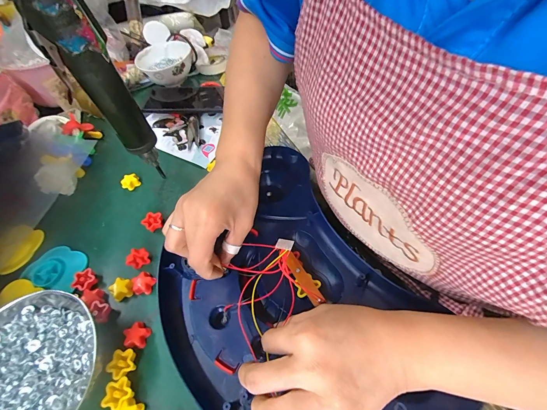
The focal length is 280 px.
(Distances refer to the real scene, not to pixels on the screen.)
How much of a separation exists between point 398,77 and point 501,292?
5.55 inches

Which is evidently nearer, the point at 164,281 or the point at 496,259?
the point at 496,259

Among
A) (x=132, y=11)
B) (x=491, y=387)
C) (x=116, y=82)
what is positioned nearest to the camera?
(x=491, y=387)

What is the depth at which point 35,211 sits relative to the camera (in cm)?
41.2

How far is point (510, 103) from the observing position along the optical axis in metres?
0.119

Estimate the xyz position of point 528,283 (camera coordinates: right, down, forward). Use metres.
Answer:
(0.139, 0.043, 0.152)

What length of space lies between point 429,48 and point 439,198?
78 millimetres

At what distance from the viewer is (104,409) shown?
25.7cm

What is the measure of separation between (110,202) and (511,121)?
1.511ft

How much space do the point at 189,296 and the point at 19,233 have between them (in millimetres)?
287

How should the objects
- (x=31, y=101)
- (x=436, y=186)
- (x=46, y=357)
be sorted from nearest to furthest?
(x=436, y=186)
(x=46, y=357)
(x=31, y=101)

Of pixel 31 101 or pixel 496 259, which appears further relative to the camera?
pixel 31 101

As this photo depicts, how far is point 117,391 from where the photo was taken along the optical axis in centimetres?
26.5

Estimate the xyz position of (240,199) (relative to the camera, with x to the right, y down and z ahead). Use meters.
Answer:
(-0.032, -0.005, 0.268)

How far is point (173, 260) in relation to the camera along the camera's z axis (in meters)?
0.305

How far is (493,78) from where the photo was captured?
4.73 inches

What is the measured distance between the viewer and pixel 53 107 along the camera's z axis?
1.831 feet

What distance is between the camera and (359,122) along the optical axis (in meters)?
0.183

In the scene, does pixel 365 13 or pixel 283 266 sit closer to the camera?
pixel 365 13

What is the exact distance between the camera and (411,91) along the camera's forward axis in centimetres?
15.3

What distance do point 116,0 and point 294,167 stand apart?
0.720 m

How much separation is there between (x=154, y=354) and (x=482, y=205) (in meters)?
0.316

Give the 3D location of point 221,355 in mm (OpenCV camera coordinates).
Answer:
(-48, 137, 256)
